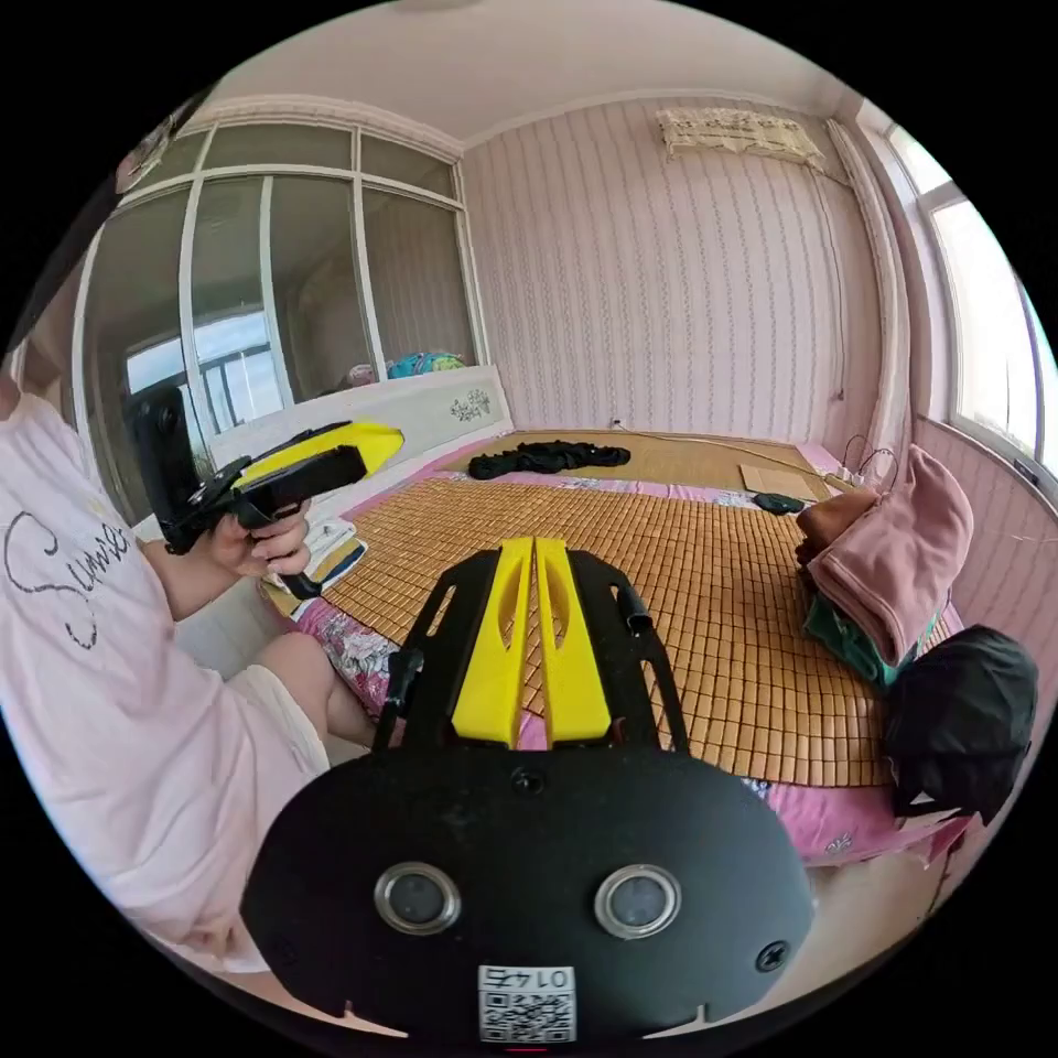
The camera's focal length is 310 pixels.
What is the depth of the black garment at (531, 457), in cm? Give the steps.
Actual size: about 75.6 cm
Endpoints: (470, 464), (624, 449)
Size in pixels = sqrt((624 - 470)^2 + (464 - 449)^2) = 155 px
Depth = focal length * actual size / size in pixels = 310 * 75.6 / 155 = 151.2 cm
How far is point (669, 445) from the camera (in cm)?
153.8
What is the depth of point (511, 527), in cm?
95.7
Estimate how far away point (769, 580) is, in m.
0.576
